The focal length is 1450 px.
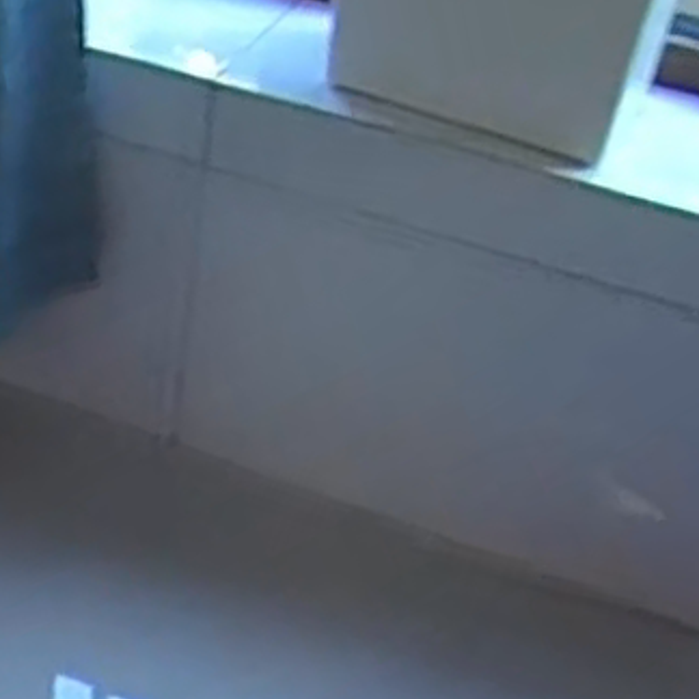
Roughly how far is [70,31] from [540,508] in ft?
2.198

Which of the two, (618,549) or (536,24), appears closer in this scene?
(536,24)

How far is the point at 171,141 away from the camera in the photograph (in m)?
1.119

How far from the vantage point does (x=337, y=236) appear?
4.040 ft

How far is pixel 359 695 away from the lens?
1.604m

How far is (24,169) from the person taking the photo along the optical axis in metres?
1.058

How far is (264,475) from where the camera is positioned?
1481 millimetres

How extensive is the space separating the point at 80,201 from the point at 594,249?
406 mm

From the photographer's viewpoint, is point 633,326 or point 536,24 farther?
point 633,326

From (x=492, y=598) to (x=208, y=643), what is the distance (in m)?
0.515

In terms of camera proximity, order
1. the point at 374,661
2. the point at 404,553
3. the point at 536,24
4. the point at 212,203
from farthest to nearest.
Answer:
the point at 374,661 → the point at 404,553 → the point at 212,203 → the point at 536,24

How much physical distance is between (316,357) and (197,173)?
291 millimetres

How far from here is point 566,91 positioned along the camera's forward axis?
1.048 m

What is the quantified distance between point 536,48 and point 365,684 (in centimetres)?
80.5

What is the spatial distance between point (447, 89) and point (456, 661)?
0.612m

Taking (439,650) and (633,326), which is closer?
(633,326)

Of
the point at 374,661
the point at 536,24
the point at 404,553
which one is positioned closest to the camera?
the point at 536,24

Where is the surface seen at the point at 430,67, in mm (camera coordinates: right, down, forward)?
(60, -210, 1079)

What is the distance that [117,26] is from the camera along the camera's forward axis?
1.168m

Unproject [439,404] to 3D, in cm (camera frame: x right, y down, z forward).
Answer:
(8.3, 5.1, 137.9)

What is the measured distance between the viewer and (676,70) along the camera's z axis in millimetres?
1480

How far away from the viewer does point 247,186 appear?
45.49 inches

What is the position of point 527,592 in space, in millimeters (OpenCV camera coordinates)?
(152, 209, 1285)
